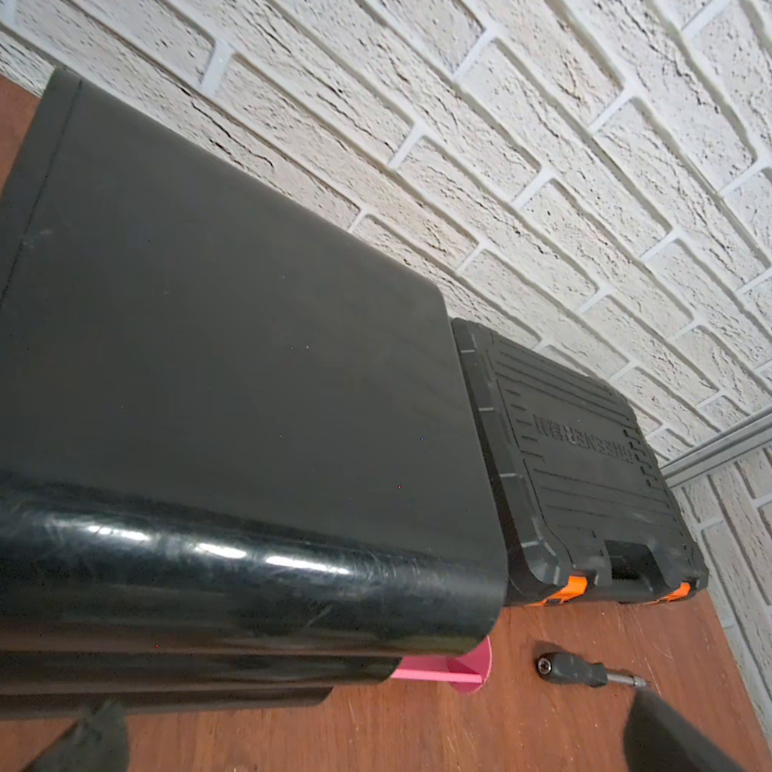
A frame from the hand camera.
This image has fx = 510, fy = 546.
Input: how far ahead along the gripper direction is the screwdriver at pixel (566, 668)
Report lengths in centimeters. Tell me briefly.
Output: Approx. 25.0 cm.
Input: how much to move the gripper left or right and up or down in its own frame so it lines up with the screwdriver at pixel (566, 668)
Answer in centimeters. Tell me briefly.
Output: You'd move 16.5 cm to the right and 29.9 cm down.
